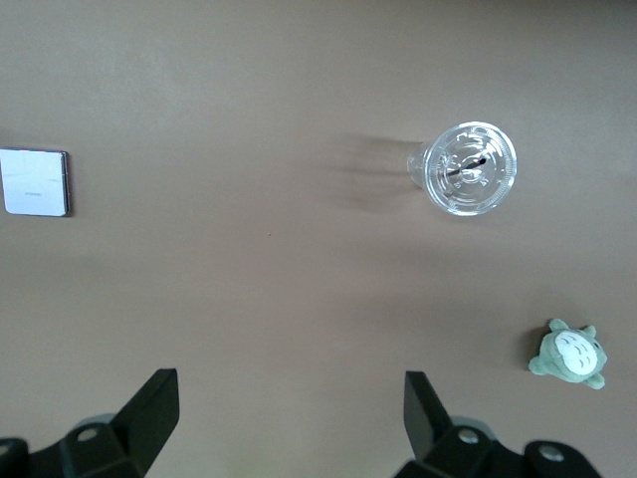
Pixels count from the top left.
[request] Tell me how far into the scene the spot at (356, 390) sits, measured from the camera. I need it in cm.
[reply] Around 61.4 cm
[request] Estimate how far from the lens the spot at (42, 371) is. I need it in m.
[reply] Around 0.578 m
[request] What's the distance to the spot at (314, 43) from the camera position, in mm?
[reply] Around 497 mm
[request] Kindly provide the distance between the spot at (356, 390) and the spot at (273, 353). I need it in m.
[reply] Around 0.149 m
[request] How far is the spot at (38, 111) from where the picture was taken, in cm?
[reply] Around 49.6 cm
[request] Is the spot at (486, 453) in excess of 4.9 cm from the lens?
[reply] Yes
